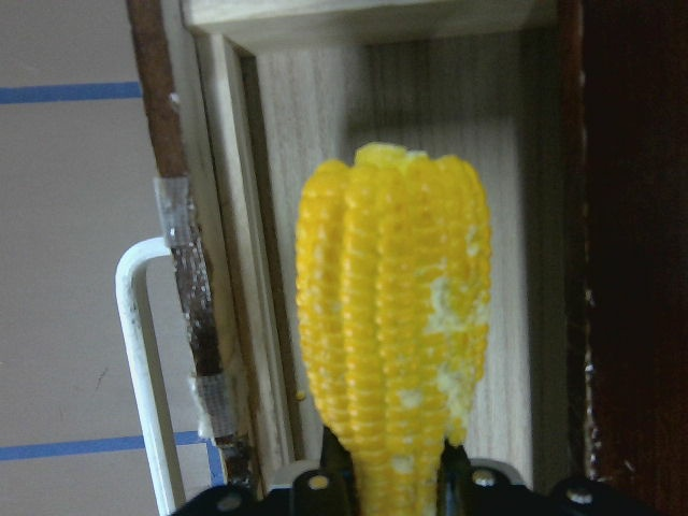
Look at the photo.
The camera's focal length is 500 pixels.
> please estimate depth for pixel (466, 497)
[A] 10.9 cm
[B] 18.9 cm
[A] 10.9 cm
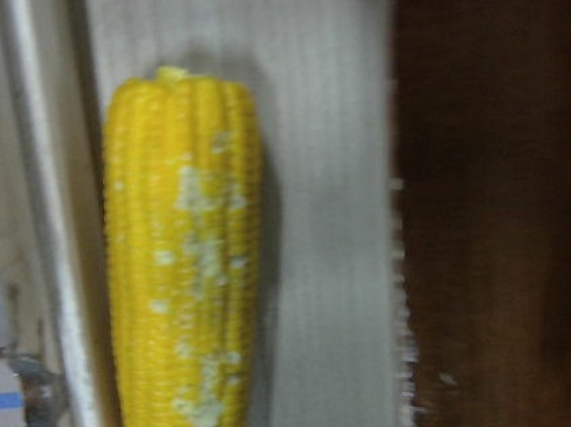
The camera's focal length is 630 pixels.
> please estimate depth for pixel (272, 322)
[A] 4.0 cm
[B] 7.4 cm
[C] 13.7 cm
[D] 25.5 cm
[D] 25.5 cm
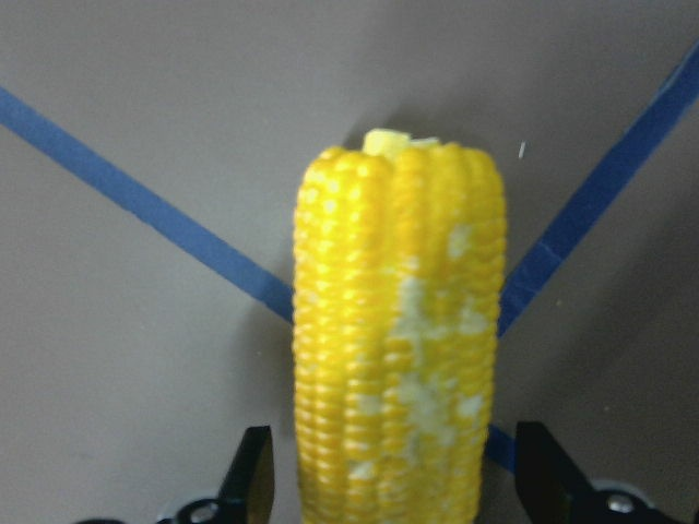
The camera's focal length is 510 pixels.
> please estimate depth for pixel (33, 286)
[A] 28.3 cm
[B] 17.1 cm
[B] 17.1 cm
